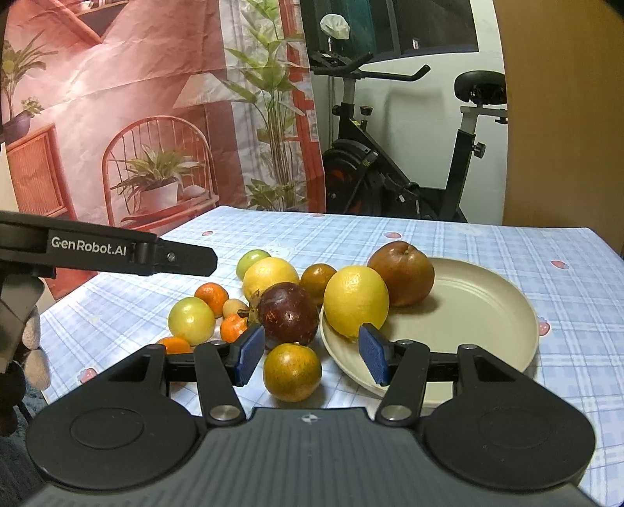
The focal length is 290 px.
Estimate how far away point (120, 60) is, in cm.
63.1
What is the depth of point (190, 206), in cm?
97.8
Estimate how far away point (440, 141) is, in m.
1.147
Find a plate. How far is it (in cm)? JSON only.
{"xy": [471, 305], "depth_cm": 25.1}
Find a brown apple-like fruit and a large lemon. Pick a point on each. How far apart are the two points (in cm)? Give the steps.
Brown apple-like fruit: pixel (406, 270), depth ≈ 24.9 cm
Large lemon: pixel (356, 298), depth ≈ 22.7 cm
Difference across the image ≈ 5.3 cm
Depth difference = 24.9 − 22.7 = 2.2 cm
Distance = √(difference across the image² + depth difference²) = √(5.3² + 2.2²) = 5.7 cm
